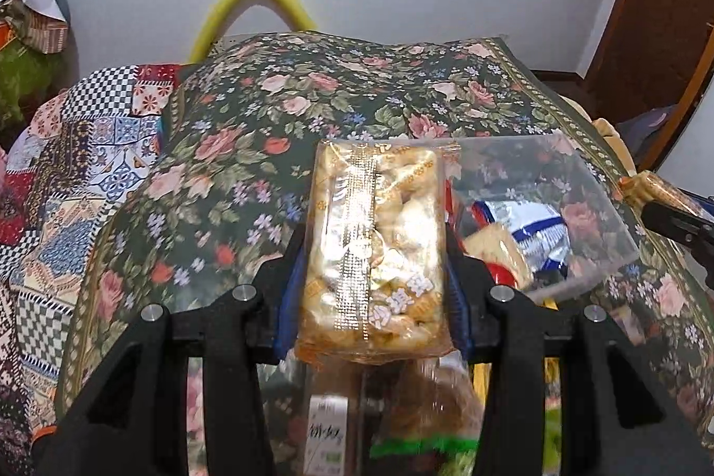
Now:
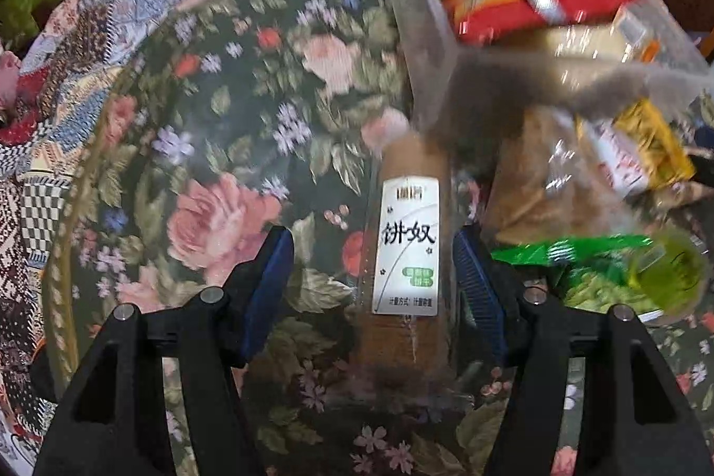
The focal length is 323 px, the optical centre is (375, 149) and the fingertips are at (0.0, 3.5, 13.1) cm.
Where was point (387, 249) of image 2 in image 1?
[312, 440]
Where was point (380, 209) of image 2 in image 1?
[308, 413]
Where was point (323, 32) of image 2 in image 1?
[269, 251]
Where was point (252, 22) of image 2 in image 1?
[211, 235]
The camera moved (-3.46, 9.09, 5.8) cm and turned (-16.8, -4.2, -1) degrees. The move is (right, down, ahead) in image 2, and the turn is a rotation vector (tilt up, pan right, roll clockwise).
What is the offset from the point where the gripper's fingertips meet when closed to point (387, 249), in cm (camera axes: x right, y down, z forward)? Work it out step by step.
Same point in image 1: (312, 440)
Lens distortion: too large to triangulate
Estimated depth ≈ 12.4 cm
Right of the camera ≈ 0.5 cm
Down from the camera ≈ 4.0 cm
Offset = (right, down, depth) − fingertips = (0.5, 4.0, 12.4) − (0.0, 3.5, 13.1) = (0.5, 0.5, -0.7) cm
Is that point where the fingertips would close? yes
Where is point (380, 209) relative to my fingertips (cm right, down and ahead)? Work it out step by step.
Same point in image 1: (308, 413)
Lens distortion: too large to triangulate
Estimated depth ≈ 13.8 cm
Right of the camera = (x − centre x) × depth / focal length = (380 − 375) × 13.8 / 323 = 0.2 cm
Down from the camera = (y − centre y) × depth / focal length = (209 − 149) × 13.8 / 323 = 2.6 cm
Offset = (right, down, depth) − fingertips = (0.2, 2.6, 13.8) − (0.0, 3.5, 13.1) = (0.2, -0.9, 0.7) cm
Is that point where the fingertips would close? maybe
